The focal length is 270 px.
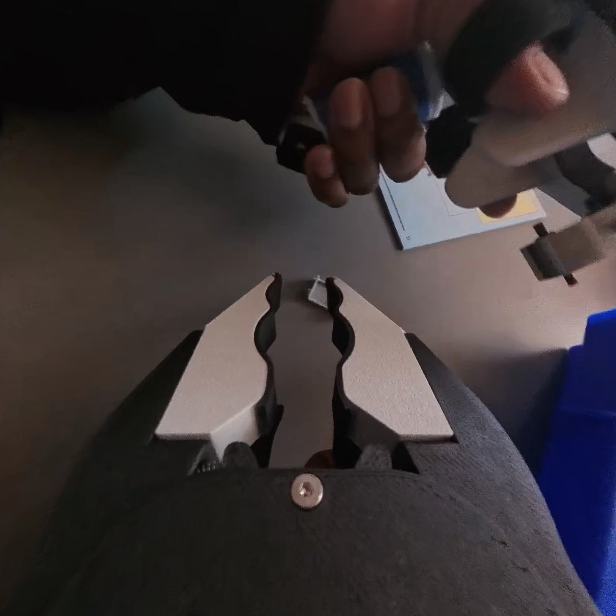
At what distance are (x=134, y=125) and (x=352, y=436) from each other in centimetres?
24.2

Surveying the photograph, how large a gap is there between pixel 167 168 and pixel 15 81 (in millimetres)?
88

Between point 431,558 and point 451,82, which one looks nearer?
point 431,558

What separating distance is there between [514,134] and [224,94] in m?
0.132

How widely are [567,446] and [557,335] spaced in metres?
0.083

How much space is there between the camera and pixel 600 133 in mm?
95

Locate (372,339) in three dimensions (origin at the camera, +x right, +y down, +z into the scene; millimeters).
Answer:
(22, 11, 93)

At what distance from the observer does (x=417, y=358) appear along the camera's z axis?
0.086 m

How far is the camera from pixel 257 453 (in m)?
0.147

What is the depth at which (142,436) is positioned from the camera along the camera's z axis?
0.063m

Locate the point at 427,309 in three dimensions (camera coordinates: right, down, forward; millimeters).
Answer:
(81, 1, 181)

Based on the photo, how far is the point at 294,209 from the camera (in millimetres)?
188

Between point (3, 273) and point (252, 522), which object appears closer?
point (252, 522)

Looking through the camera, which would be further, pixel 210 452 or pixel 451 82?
pixel 451 82

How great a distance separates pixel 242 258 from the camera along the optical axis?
6.88 inches

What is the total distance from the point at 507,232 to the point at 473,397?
0.612 ft

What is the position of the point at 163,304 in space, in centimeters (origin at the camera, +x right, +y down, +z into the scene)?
(-8.7, -0.2, 16.2)

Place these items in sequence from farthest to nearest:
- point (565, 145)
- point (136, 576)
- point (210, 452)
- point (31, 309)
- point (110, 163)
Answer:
point (110, 163), point (31, 309), point (565, 145), point (210, 452), point (136, 576)

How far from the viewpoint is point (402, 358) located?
0.086 meters

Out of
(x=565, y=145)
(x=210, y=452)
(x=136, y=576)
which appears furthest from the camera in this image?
(x=565, y=145)

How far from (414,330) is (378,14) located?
15.2 centimetres

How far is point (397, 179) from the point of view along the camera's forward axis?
0.474 ft

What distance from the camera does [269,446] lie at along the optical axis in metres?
0.149
